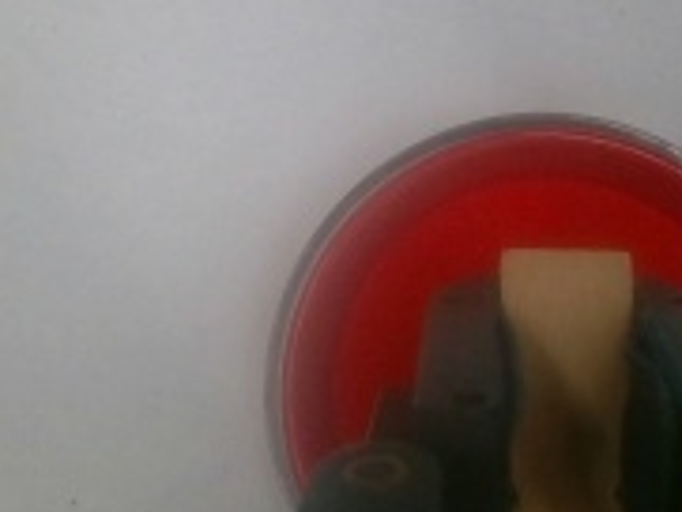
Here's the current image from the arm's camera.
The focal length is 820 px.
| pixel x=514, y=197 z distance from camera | 11.9 centimetres |
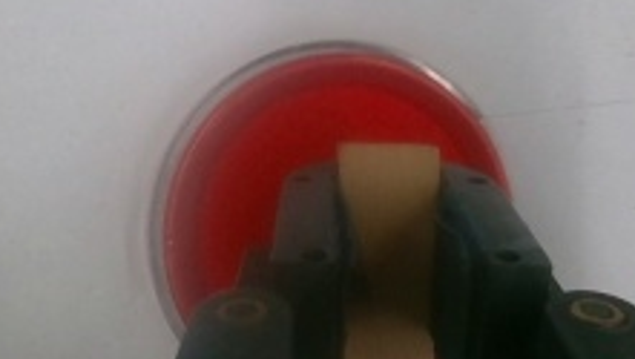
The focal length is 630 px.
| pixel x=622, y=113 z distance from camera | 16.2 centimetres |
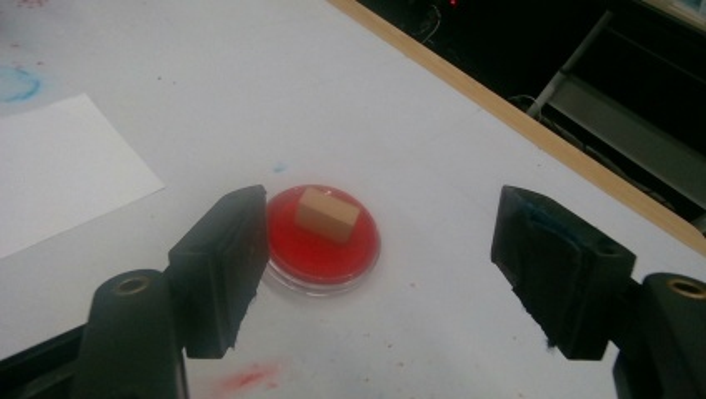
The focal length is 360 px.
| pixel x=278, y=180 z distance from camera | 27.0 centimetres |
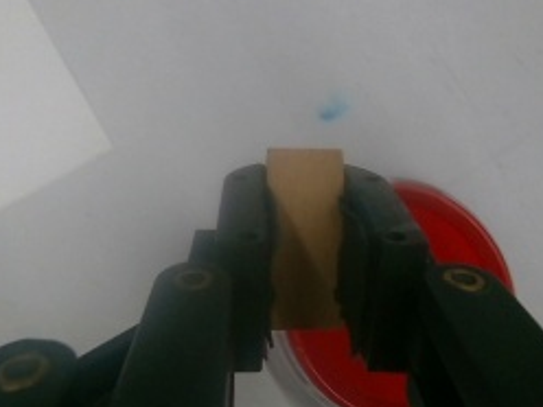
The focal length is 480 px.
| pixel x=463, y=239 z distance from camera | 16.2 centimetres |
